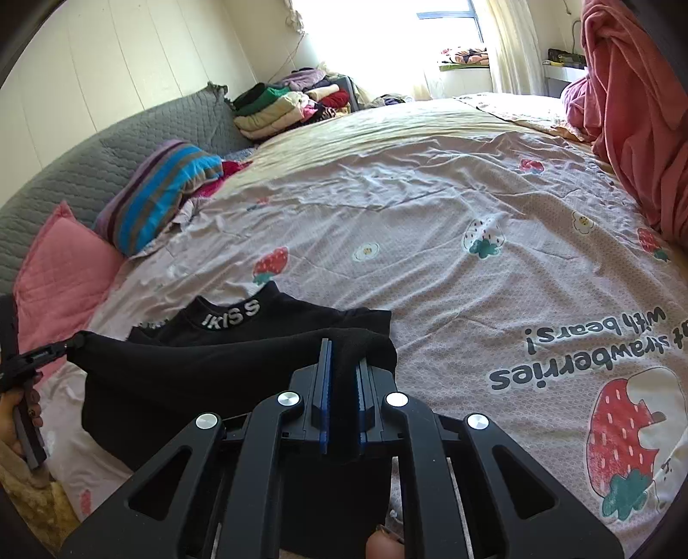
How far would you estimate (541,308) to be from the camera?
186 mm

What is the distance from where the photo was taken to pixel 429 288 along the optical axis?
9.97 inches

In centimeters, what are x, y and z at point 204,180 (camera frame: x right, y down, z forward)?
(-54.1, -40.2, 87.9)

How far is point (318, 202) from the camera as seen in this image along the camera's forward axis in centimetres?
47.4

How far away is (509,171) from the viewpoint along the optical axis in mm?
327

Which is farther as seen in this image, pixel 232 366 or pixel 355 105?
pixel 355 105

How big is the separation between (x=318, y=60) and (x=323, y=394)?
2.878m

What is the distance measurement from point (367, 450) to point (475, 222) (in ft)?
1.018

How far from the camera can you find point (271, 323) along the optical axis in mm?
277

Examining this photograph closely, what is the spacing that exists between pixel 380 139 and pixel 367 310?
658mm

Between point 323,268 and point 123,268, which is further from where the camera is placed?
point 123,268

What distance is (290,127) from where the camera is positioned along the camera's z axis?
1560 millimetres

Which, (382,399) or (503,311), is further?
(503,311)

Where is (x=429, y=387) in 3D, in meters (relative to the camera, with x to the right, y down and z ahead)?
(0.067, 0.080, 0.183)

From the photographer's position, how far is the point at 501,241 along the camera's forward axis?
260mm

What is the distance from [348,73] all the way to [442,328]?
273.7 centimetres

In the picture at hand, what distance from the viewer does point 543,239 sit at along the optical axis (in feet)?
0.782

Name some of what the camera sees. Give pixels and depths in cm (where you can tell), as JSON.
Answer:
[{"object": "strawberry-print bed sheet", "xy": [430, 241], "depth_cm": 30.5}, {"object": "collar", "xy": [232, 317], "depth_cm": 29.7}, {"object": "grey headboard", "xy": [86, 172]}]
